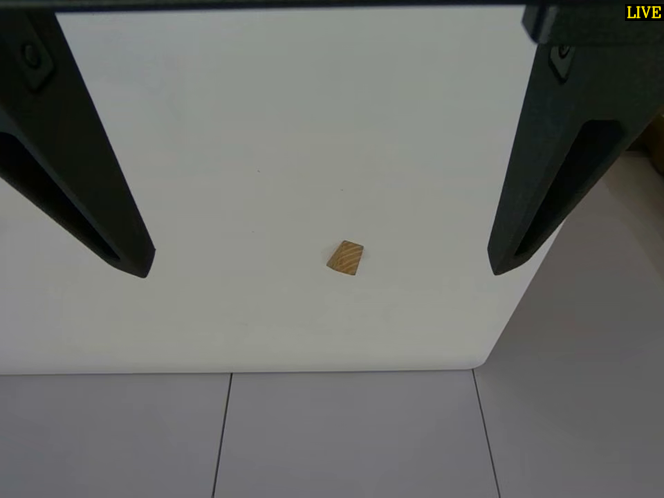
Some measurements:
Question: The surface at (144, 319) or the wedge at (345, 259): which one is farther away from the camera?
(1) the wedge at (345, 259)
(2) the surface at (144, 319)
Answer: 2

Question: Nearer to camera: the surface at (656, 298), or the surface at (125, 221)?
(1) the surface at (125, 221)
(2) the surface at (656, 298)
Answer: 1

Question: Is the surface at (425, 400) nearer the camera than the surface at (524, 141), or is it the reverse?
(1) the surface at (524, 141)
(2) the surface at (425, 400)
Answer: 1

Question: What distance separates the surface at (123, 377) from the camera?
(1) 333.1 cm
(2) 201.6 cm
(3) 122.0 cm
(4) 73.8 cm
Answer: 4

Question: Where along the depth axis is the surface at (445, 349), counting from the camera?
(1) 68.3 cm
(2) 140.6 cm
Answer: 1

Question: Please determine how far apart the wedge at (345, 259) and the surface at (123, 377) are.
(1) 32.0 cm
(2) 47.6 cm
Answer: 2

